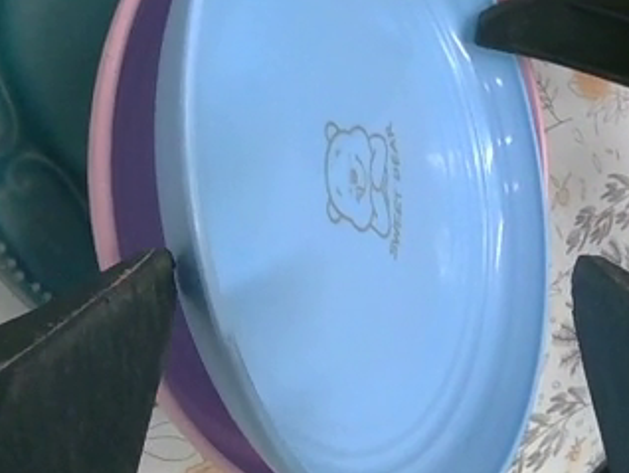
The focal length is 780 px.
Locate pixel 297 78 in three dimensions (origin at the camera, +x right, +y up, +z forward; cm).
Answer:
(-0.4, 4.5, 21.7)

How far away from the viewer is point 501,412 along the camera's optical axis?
0.26 meters

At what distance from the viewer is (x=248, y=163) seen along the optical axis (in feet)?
0.66

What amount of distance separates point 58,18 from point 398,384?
0.15 meters

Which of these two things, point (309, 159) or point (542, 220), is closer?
point (309, 159)

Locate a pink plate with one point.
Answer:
(127,80)

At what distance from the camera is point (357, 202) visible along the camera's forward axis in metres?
0.24

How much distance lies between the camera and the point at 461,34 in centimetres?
27.8

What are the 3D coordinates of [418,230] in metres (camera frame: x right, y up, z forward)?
(0.035, 0.002, 0.261)

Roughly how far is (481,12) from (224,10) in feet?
0.41

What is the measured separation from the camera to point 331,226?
0.742 feet

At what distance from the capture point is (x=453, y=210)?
0.909ft

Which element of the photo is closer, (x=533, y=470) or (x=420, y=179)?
(x=420, y=179)

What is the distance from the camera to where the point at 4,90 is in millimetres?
211

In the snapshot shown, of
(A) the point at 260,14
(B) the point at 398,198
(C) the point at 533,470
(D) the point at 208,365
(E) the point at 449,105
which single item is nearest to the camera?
(D) the point at 208,365

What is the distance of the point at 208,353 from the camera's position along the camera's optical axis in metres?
0.16

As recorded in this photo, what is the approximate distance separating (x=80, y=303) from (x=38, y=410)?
0.02 m

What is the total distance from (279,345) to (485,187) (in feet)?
0.40
